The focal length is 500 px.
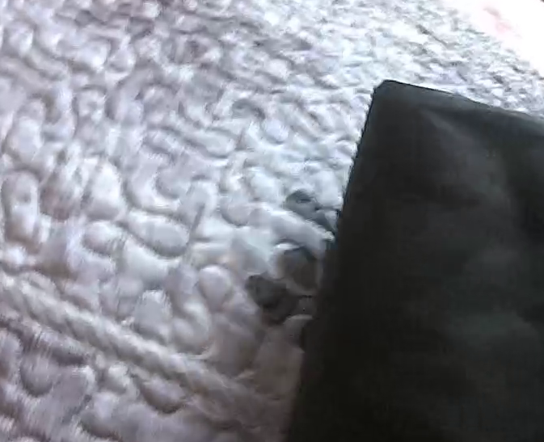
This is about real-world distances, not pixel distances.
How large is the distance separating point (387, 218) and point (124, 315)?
11.6 cm

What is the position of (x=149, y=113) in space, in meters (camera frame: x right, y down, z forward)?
(-0.069, -0.060, 0.264)

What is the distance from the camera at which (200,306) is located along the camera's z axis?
213 mm

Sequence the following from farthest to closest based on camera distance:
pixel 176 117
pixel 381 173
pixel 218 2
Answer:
pixel 218 2 → pixel 176 117 → pixel 381 173

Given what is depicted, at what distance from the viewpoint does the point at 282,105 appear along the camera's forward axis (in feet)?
1.016

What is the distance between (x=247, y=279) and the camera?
227 mm

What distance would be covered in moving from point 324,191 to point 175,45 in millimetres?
139

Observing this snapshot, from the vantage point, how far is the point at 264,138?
285 millimetres

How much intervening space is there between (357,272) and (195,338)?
0.301ft

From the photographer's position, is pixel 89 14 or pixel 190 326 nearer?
pixel 190 326

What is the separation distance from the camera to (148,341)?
0.645ft

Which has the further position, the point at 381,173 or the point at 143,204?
the point at 143,204

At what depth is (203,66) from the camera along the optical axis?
30.4 cm

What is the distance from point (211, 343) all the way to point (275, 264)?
0.051m

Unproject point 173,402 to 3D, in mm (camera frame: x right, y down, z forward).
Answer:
(-41, 69, 186)

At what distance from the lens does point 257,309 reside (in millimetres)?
221

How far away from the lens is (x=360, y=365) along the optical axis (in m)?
0.127
